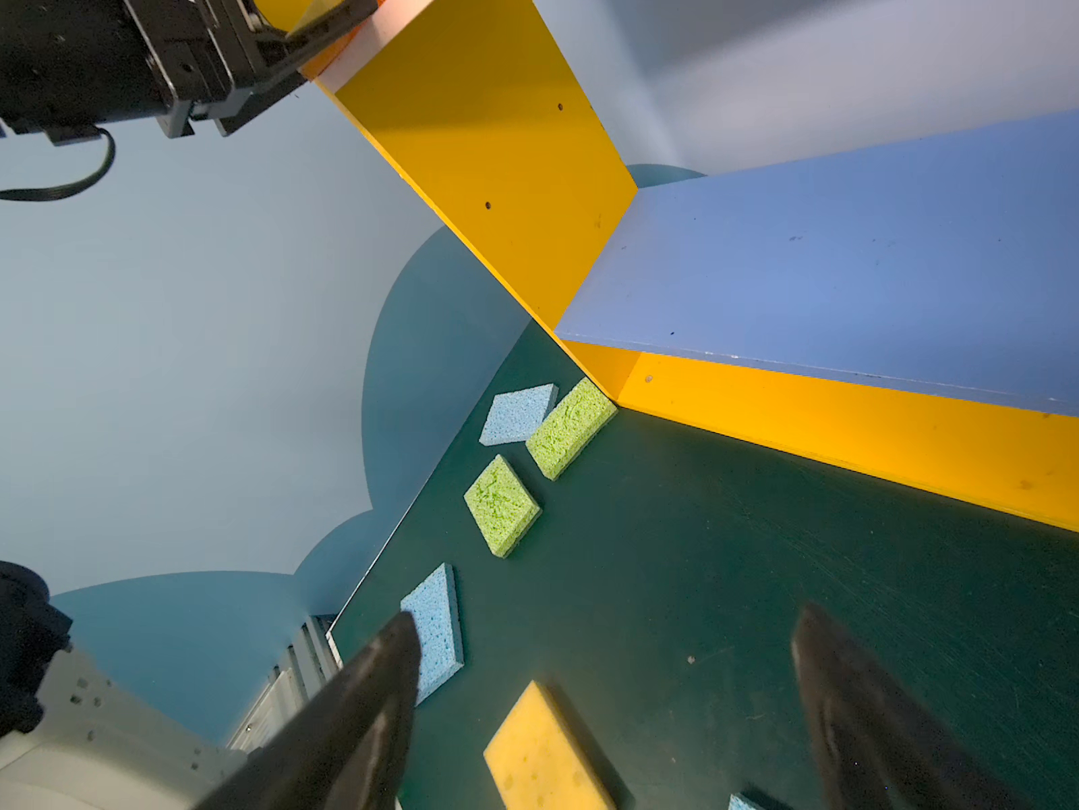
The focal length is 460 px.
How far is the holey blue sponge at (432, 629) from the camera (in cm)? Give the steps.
Physical span ≈ 12.0 cm
Opposite edges: (426, 579), (439, 686)
Apparent span = √((439 − 426)² + (686 − 579)²) = 108 px
Depth = focal length × physical span / apparent span = 460 × 12.0 / 108 = 51.1 cm
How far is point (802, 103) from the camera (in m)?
0.445
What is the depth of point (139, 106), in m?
0.206
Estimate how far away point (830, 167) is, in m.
0.377
